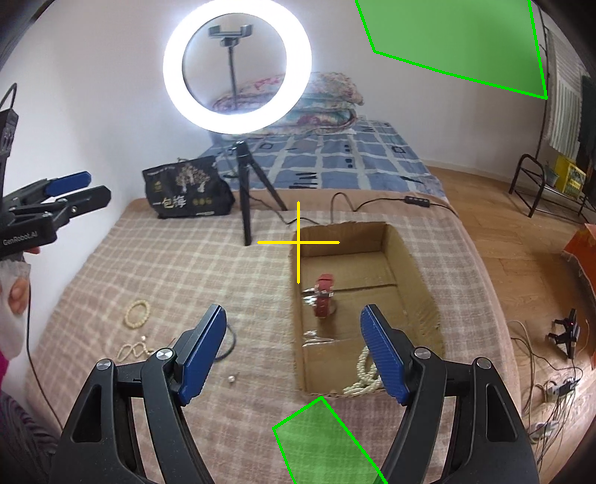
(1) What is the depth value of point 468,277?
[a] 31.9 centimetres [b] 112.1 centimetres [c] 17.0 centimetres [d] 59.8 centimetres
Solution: a
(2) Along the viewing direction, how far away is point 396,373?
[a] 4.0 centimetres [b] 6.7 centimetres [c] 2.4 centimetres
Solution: b
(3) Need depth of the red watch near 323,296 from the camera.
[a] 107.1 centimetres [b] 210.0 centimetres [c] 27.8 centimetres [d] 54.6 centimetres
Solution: c
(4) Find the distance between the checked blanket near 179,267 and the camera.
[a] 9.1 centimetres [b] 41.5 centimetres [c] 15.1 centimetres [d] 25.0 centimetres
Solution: b
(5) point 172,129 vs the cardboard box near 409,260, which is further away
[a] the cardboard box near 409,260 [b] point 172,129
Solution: b
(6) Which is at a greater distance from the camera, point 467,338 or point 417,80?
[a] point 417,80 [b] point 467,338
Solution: a
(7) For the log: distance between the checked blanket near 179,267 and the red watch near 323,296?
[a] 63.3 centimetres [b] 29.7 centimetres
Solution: b
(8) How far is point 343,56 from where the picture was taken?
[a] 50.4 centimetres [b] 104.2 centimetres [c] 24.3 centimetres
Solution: b
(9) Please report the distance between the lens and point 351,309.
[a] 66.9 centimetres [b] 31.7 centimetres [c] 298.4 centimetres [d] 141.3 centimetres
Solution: b
